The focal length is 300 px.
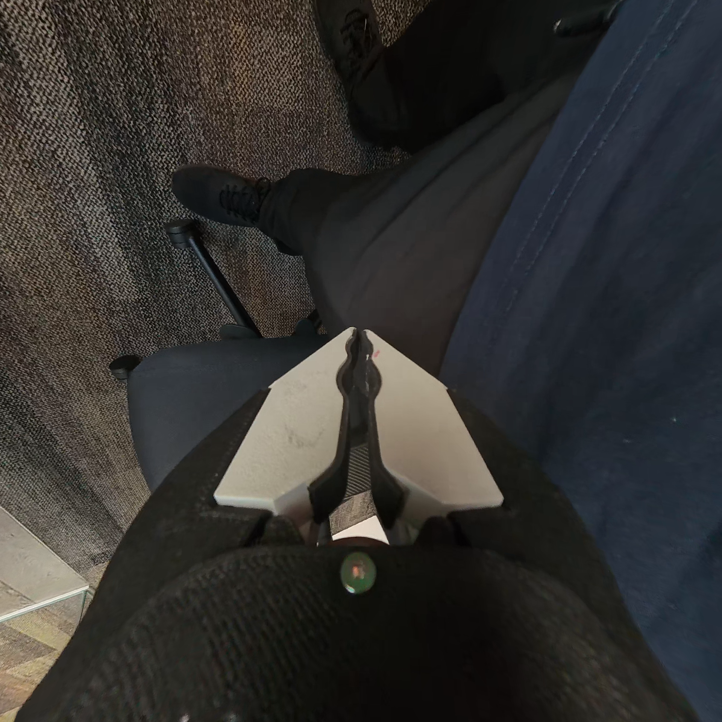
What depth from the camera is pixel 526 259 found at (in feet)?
0.36

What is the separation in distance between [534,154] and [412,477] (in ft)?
0.47

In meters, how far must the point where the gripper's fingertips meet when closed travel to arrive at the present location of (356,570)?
0.11

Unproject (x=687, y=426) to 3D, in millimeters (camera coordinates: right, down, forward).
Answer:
(84, 17, 78)

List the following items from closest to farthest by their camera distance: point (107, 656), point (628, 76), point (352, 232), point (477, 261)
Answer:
point (107, 656), point (628, 76), point (477, 261), point (352, 232)

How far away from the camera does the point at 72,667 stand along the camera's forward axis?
0.04 metres

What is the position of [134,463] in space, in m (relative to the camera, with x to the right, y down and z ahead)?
(-0.748, 0.340, 1.001)

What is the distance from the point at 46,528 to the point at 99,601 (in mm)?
1477

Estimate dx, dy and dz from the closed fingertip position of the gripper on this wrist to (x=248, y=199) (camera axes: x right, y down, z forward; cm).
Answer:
(-23.0, -31.6, 46.7)

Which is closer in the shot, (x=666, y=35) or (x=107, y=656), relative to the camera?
(x=107, y=656)

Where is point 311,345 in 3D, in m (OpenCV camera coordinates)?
(-0.072, -0.023, 0.444)

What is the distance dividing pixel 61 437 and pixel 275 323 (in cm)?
66.8

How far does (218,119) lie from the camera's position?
0.60 meters

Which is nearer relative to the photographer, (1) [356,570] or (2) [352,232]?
(1) [356,570]

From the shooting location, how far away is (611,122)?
92 mm

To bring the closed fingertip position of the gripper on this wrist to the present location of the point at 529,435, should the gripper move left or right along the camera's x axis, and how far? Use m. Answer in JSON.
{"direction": "right", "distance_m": 0.065}

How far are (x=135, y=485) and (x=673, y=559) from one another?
4.461 ft

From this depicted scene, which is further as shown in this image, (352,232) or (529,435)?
(352,232)

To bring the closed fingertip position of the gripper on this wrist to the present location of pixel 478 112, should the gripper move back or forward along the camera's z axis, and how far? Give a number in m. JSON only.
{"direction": "forward", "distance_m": 0.197}

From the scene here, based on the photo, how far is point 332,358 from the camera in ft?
0.36

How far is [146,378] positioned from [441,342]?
0.40 meters

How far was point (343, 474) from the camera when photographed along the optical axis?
76 millimetres

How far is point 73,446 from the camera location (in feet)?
2.88

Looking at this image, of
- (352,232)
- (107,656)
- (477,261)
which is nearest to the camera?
(107,656)

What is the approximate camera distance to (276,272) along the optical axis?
2.718ft

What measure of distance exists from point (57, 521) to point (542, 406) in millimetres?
1493

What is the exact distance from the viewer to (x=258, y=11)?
1.778ft
